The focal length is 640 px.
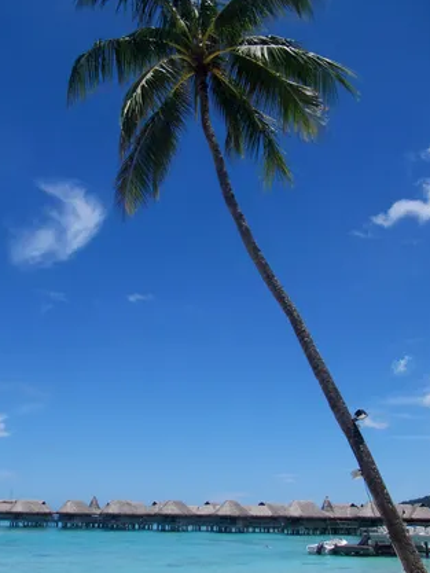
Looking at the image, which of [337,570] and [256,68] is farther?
[337,570]

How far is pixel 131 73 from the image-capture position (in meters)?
10.3

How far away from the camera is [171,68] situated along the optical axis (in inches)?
391

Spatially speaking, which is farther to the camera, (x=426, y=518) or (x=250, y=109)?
(x=426, y=518)

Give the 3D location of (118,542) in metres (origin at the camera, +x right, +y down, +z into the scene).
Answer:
(-7.78, 20.67, 50.84)

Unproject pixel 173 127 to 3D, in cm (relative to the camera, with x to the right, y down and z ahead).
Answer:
(-67, -255, 1044)

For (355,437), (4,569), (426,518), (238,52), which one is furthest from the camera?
(426,518)

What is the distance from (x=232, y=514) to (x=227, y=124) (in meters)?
60.2

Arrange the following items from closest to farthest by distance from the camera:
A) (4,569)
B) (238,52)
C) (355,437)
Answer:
(355,437), (238,52), (4,569)

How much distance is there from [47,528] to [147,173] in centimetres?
7356

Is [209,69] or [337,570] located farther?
[337,570]

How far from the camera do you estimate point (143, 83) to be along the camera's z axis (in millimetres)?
9398

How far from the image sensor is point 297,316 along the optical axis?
8669 mm

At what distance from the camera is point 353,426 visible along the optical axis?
8.01 metres

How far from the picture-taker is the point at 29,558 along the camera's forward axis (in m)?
32.5

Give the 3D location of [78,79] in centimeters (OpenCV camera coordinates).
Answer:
(-211, -321, 1006)

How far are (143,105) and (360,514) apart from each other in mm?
57401

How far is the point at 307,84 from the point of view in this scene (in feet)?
33.1

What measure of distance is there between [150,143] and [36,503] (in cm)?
6799

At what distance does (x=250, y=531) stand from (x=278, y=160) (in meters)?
67.8

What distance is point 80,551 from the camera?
128 ft

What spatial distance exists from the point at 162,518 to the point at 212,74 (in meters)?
64.1

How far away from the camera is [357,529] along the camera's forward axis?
62831 millimetres
